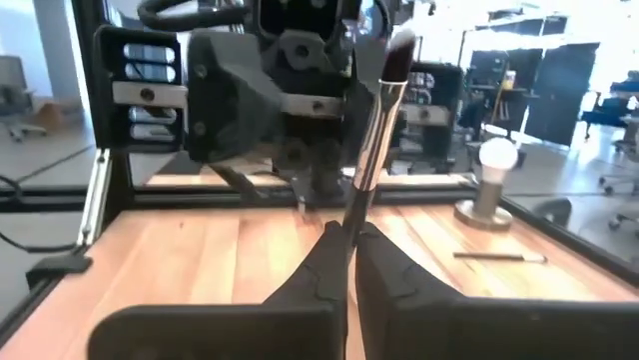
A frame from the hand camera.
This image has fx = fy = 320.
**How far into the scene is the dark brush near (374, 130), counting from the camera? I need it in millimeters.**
92 millimeters

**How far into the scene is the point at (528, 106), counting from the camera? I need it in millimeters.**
4279 millimeters

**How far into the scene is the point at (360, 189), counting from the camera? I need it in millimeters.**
98 millimeters

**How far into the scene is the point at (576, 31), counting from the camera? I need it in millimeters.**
4060 millimeters

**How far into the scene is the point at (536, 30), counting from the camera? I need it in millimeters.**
4191 millimeters

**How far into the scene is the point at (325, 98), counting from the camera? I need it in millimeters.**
161 millimeters

